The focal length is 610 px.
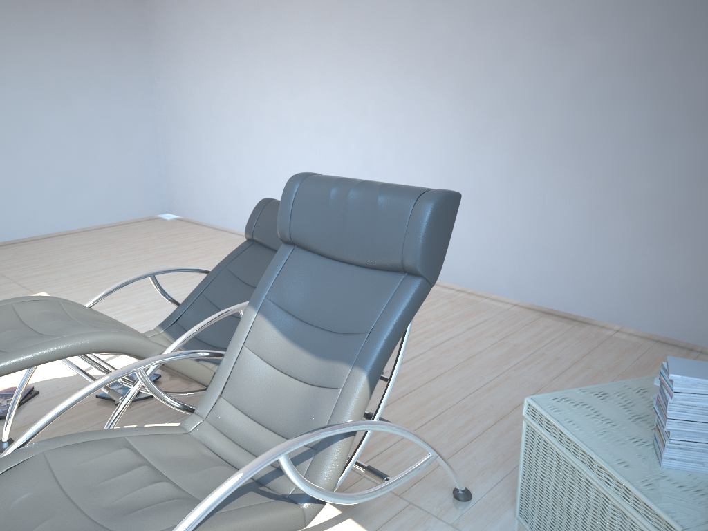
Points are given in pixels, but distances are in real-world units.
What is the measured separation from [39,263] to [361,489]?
4525 millimetres

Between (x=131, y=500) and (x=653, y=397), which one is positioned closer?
(x=131, y=500)

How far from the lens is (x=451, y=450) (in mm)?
2768

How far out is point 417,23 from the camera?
4634 millimetres

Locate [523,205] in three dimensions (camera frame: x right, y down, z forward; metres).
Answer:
(1.20, -0.43, 4.35)

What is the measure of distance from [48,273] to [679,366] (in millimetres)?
5193

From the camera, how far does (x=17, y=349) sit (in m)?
2.16

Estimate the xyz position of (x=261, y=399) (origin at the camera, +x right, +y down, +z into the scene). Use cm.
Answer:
(-33, 48, 218)

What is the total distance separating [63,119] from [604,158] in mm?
5540

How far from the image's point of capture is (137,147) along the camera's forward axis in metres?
7.31

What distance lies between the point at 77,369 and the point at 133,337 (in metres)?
0.44

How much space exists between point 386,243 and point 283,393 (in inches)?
25.0

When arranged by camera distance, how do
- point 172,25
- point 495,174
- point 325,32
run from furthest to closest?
point 172,25 > point 325,32 > point 495,174

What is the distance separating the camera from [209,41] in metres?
6.42

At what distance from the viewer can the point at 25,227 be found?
6.55m

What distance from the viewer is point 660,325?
3880 millimetres

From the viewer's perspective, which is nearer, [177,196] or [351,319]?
[351,319]

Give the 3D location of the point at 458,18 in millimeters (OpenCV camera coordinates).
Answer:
(745, -1770, 4391)

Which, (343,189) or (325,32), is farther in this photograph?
(325,32)

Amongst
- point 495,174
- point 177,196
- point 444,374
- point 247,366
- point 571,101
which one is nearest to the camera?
point 247,366

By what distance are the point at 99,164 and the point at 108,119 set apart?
0.52m

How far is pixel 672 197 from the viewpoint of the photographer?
3671 millimetres

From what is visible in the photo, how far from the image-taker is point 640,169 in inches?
148
